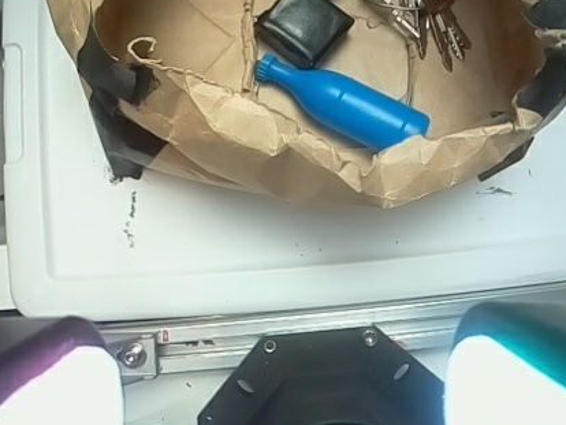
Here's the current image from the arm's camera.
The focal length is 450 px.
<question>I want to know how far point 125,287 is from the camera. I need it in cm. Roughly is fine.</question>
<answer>29</answer>
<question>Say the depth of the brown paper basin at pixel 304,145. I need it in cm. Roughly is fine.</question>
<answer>18</answer>
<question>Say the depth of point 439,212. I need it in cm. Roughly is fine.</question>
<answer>29</answer>
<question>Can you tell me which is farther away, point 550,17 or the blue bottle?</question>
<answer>blue bottle</answer>
